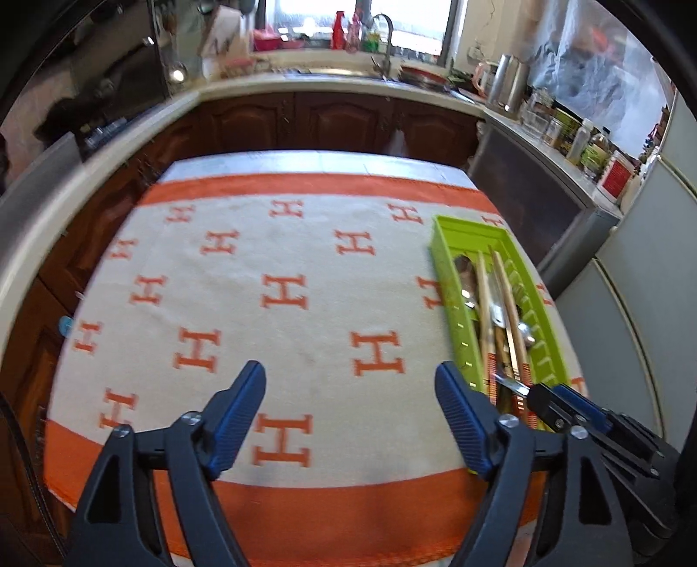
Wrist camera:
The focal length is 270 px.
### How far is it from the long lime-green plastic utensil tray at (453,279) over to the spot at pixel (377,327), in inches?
~3.7 in

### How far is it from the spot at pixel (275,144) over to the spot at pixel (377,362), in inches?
~37.2 in

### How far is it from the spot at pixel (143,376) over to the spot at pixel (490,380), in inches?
~13.3 in

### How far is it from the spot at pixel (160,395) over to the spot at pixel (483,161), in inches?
~45.5 in

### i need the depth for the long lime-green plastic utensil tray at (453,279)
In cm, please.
~26.1 cm

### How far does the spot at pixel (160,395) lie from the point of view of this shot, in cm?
~19.5 cm

